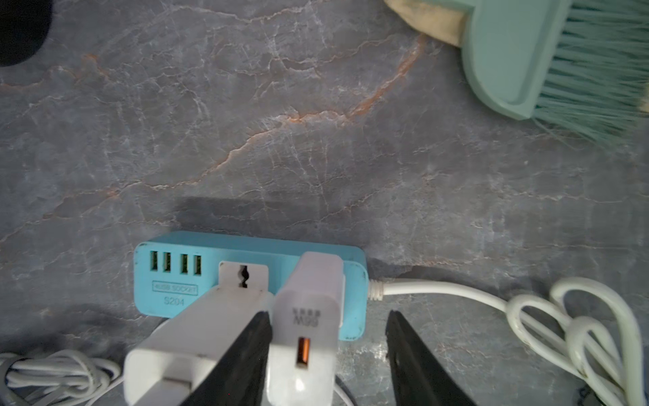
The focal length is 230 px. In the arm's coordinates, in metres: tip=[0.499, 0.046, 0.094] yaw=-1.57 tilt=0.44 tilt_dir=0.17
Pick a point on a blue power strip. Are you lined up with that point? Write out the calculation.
Blue power strip: at (176, 260)
Where the gripper would land: (325, 329)
Offset right in the picture ~ -0.103 m
Offset up in the picture ~ 0.011 m
Picture right, in the arm's axes = (cos(yaw), sin(yaw)) = (cos(-1.57), sin(-1.57)) = (0.001, -1.000)
Picture up, in the arm's axes = (-sin(yaw), cos(yaw)) = (1.000, 0.001)
Move = offset right * picture right + offset up * picture up = -0.103 * (0.001, -1.000) + 0.011 * (1.000, 0.001) = (0.011, 0.103) m
Target = tip + move = (0.499, 0.046) + (0.011, 0.103) = (0.510, 0.149) m
Length of the move = sqrt(0.011**2 + 0.103**2) = 0.104 m
Lined up (within 0.02 m)? 0.104 >= 0.02, so no
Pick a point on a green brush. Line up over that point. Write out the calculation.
Green brush: at (555, 58)
Where the gripper would land: (325, 329)
Offset right in the picture ~ 0.134 m
Offset up in the picture ~ 0.130 m
Picture right, in the arm's axes = (cos(yaw), sin(yaw)) = (cos(-1.57), sin(-1.57)) = (0.001, -1.000)
Picture up, in the arm's axes = (-sin(yaw), cos(yaw)) = (1.000, 0.001)
Move = offset right * picture right + offset up * picture up = 0.134 * (0.001, -1.000) + 0.130 * (1.000, 0.001) = (0.130, -0.134) m
Target = tip + move = (0.499, 0.046) + (0.130, -0.134) = (0.629, -0.088) m
Length of the move = sqrt(0.130**2 + (-0.134)**2) = 0.187 m
Lined up already (within 0.02 m)? 0.187 >= 0.02, so no
